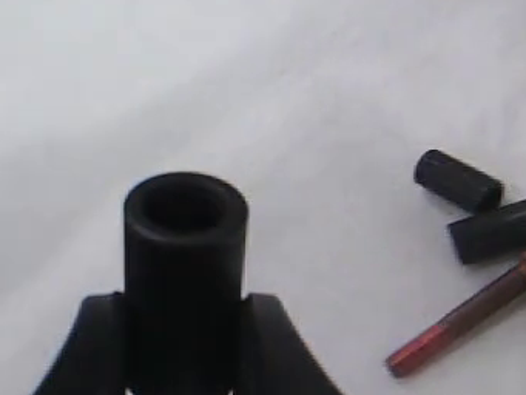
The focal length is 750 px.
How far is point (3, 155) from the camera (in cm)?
50.0
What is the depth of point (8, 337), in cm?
40.5
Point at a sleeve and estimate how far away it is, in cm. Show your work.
Location: (185, 263)
Endpoints: (124, 293), (241, 293)
Size in pixels = 241 - 124 = 117 px
Actual size ≈ 1.7 cm
Distance from the camera = focal length * actual size / size in pixels = 750 * 1.7 / 117 = 10.9 cm
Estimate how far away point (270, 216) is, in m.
0.371
